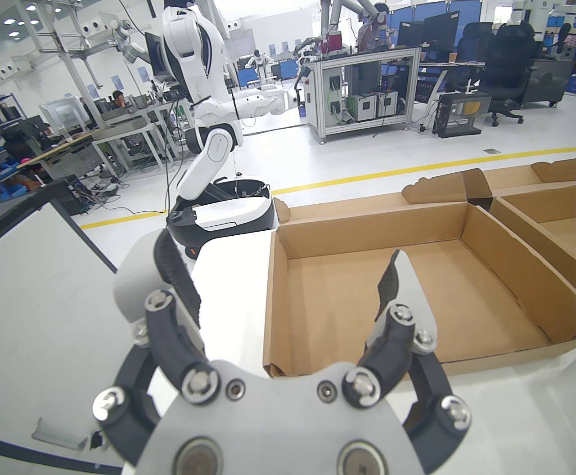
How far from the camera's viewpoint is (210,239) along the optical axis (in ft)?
4.285

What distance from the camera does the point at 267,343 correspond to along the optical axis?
0.209 metres

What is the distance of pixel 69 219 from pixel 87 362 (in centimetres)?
29.7

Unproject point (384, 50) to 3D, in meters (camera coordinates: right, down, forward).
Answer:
(1.218, -2.222, 2.356)

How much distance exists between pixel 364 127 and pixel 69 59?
423.2 centimetres

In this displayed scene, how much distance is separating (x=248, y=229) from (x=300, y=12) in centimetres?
503.3

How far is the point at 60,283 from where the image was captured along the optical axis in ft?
1.235

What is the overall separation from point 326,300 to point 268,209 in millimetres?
1133

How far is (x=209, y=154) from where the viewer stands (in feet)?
3.981

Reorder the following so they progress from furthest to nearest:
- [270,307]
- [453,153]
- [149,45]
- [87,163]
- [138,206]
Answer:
1. [87,163]
2. [138,206]
3. [453,153]
4. [149,45]
5. [270,307]

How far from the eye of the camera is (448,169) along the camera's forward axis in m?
1.898

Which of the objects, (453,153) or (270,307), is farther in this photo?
(453,153)

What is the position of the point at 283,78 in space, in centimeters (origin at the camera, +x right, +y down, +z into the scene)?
(7.0, -360.2, 466.1)

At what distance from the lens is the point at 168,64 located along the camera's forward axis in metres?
0.867

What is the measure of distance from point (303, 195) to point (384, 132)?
1.742 m

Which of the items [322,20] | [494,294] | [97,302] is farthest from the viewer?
[322,20]

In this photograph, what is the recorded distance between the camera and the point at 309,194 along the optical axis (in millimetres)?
1948

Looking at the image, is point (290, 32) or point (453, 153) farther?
point (290, 32)

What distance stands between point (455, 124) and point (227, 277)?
10.908ft

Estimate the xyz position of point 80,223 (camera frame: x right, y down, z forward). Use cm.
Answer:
(-232.5, -19.5, 238.0)

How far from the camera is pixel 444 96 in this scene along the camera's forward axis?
2309 millimetres

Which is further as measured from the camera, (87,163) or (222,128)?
(87,163)

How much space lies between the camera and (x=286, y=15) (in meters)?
3.857
